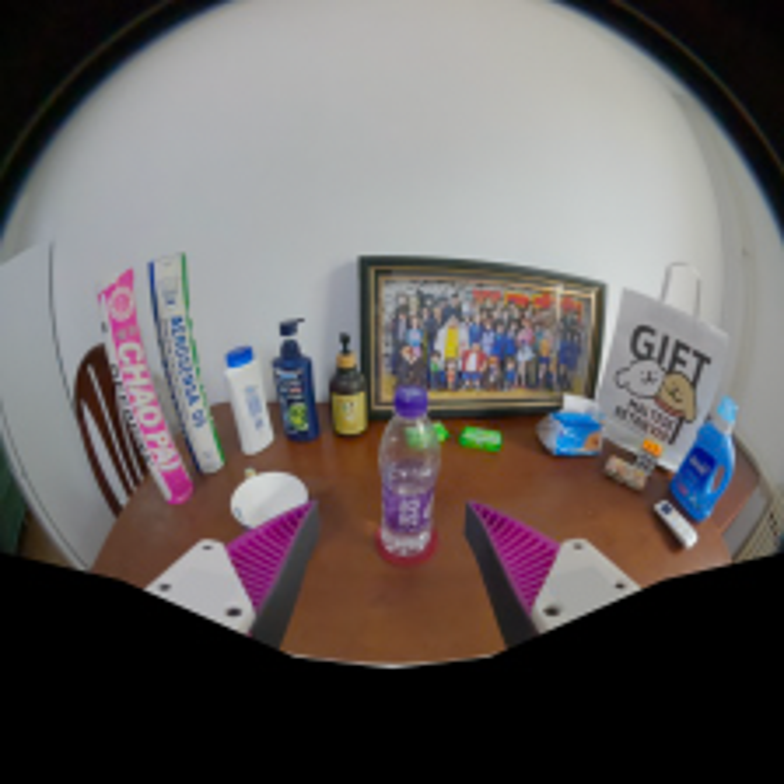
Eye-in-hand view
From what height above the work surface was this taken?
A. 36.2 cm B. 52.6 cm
A
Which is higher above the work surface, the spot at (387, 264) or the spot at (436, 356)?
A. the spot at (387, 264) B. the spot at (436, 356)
A
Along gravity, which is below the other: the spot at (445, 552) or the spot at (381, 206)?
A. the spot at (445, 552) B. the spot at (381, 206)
A
